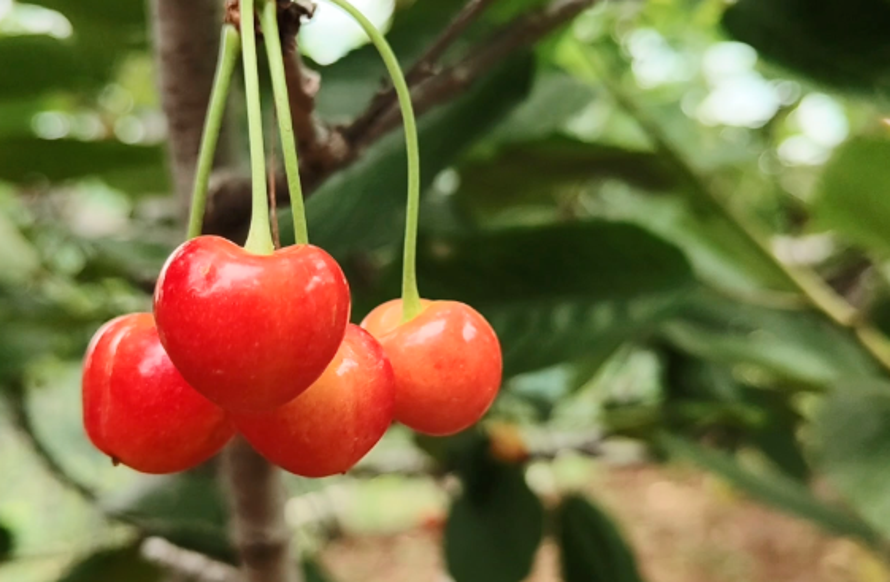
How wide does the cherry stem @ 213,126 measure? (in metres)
0.002 metres.

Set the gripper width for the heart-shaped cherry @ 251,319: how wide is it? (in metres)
0.022 metres.

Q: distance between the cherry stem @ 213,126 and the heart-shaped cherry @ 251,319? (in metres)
0.030 metres.

